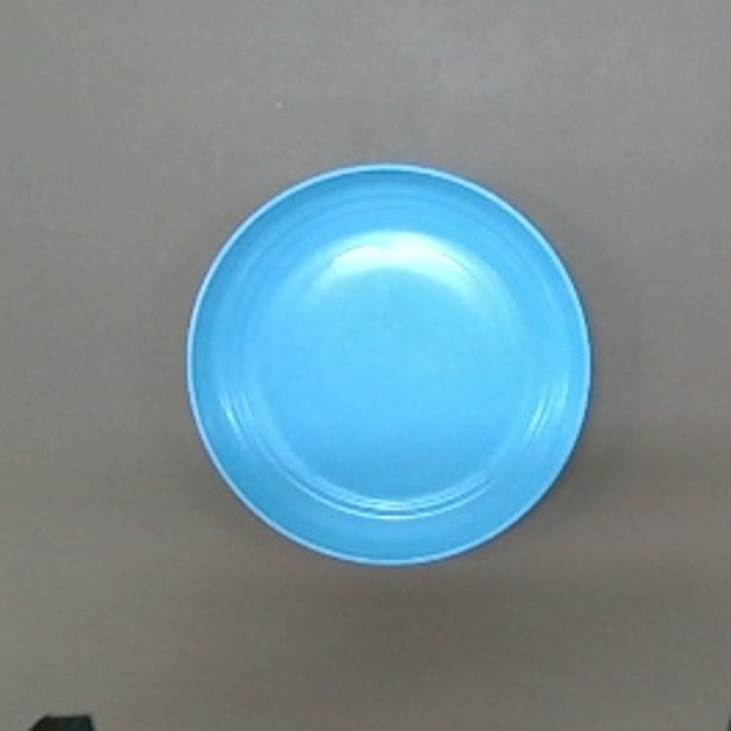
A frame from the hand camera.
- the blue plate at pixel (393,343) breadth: 7.7in
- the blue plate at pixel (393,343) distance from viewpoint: 21.3in
